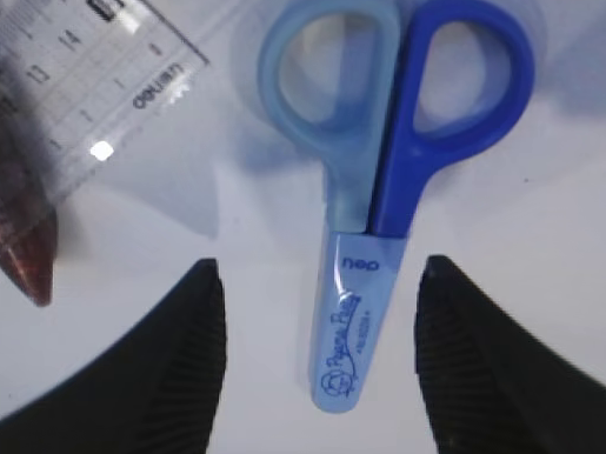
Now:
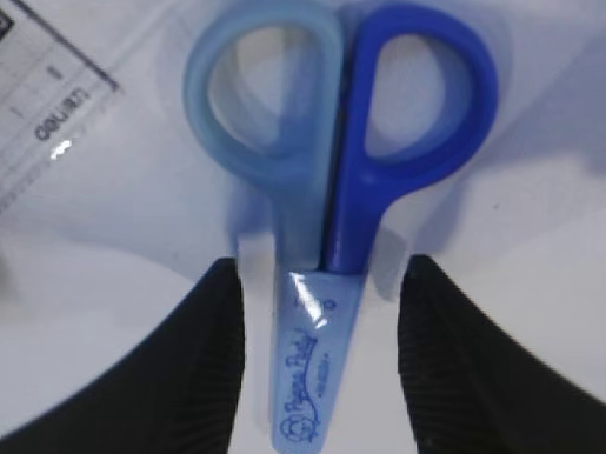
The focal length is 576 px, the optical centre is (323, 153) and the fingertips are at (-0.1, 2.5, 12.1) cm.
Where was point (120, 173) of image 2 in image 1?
[194, 144]
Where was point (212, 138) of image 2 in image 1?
[280, 112]
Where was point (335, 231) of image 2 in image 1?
[382, 199]
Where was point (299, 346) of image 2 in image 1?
[343, 304]
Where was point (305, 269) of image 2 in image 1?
[353, 233]
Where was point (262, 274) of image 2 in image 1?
[312, 240]
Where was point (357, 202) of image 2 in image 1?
[403, 173]
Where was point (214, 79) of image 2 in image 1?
[284, 60]
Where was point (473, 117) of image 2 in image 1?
[510, 96]
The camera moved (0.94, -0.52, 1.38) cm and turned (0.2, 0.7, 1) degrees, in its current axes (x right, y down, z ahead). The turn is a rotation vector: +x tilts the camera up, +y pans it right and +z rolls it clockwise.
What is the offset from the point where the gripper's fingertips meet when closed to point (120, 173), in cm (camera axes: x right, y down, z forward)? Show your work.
Same point in image 1: (194, 144)
Lens distortion: small
Without the rotation = (194, 144) rotated by (-0.2, -0.7, -1) degrees = (186, 148)
Shift in x = 186 − 120 = 66 px
Pixels from centre = 186 − 323 = -137 px
Depth = (focal length × move right − pixels from centre × move ahead) ÷ shift = (576 × 0.94 − (-137) × 1.38) ÷ 66 = (541.44 − (-189.06)) ÷ 66 = 730.5 ÷ 66 = 11.1 cm
Right of the camera = (x − centre x) × depth ÷ focal length = (120 − 323) × 11.1 ÷ 576 = -3.9 cm
Down from the camera = (y − centre y) × depth ÷ focal length = (173 − 153) × 11.1 ÷ 576 = 0.4 cm
Offset = (right, down, depth) − fingertips = (-3.9, 0.4, 11.1) − (-0.1, 2.5, 12.1) = (-3.8, -2.1, -1.0) cm
Would the fingertips close on that exact spot? no
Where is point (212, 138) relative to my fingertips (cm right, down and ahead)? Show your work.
Same point in image 1: (280, 112)
Lens distortion: small
Without the rotation = (280, 112) rotated by (-0.2, -0.7, -1) degrees = (272, 115)
Shift in x = 272 − 212 = 60 px
Pixels from centre = 272 − 323 = -51 px
Depth = (focal length × move right − pixels from centre × move ahead) ÷ shift = (576 × 0.94 − (-51) × 1.38) ÷ 60 = (541.44 − (-70.38)) ÷ 60 = 611.82 ÷ 60 = 10.2 cm
Right of the camera = (x − centre x) × depth ÷ focal length = (212 − 323) × 10.2 ÷ 576 = -2.0 cm
Down from the camera = (y − centre y) × depth ÷ focal length = (138 − 153) × 10.2 ÷ 576 = -0.3 cm
Offset = (right, down, depth) − fingertips = (-2.0, -0.3, 10.2) − (-0.1, 2.5, 12.1) = (-1.9, -2.8, -1.9) cm
Would the fingertips close on that exact spot? no
